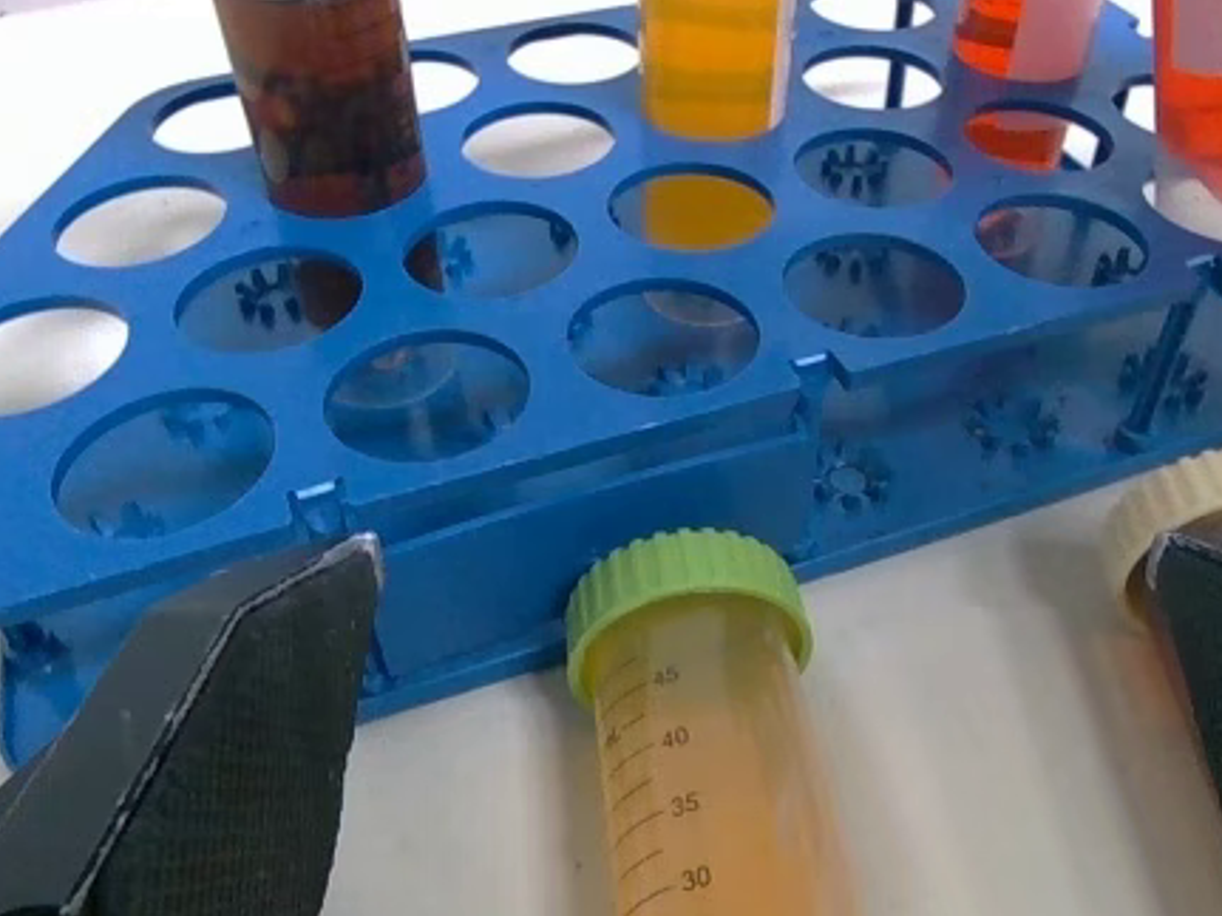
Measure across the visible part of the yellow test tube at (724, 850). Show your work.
Real span: about 2.7 cm
Endpoints: (613, 867), (837, 833)
Span in the image = sqrt((837 - 613)^2 + (867 - 833)^2) = 227 px
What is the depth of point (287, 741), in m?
0.079
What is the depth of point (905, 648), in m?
0.177
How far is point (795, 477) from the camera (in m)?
0.171
